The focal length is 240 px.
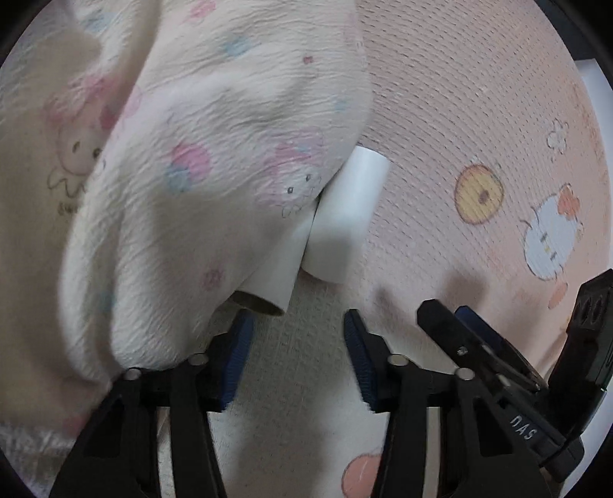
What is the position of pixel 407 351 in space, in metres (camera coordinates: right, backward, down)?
(0.105, -0.211, 0.098)

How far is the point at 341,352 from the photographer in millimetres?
184

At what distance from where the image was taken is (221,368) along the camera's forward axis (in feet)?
0.234

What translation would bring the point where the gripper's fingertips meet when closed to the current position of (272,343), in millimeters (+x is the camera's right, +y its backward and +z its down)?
(-23, -30, 28)

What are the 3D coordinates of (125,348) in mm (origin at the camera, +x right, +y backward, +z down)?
(-64, -61, 33)

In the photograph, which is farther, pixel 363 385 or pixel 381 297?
pixel 381 297

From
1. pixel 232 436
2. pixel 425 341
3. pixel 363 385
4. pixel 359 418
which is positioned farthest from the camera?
pixel 425 341

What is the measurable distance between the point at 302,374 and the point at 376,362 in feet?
0.323

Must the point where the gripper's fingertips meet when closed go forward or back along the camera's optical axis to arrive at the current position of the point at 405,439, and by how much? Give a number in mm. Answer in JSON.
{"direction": "back", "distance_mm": 88}

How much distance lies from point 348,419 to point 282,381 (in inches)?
2.71

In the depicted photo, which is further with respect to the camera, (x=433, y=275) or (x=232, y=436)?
(x=433, y=275)

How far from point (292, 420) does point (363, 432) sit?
0.071 metres

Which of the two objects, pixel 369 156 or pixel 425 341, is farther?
pixel 425 341

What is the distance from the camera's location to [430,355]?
8.75 inches

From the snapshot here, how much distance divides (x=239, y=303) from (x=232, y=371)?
0.084 m

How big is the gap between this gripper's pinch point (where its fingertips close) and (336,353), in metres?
0.072

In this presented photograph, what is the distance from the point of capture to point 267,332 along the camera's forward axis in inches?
6.39

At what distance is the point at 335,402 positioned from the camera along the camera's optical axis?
160mm

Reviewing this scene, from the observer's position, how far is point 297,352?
0.166m

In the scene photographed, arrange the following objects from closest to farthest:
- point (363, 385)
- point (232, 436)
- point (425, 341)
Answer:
point (363, 385), point (232, 436), point (425, 341)

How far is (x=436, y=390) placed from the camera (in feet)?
0.203

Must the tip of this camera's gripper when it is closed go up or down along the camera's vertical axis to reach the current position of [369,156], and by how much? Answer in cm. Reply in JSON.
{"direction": "up", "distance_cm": 9.7}

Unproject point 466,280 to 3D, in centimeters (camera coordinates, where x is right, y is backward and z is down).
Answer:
(18.1, -21.7, 2.8)

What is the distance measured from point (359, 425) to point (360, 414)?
1.0cm

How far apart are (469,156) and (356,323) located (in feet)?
0.610

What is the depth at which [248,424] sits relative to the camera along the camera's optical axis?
0.407 ft

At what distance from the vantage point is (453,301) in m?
0.220
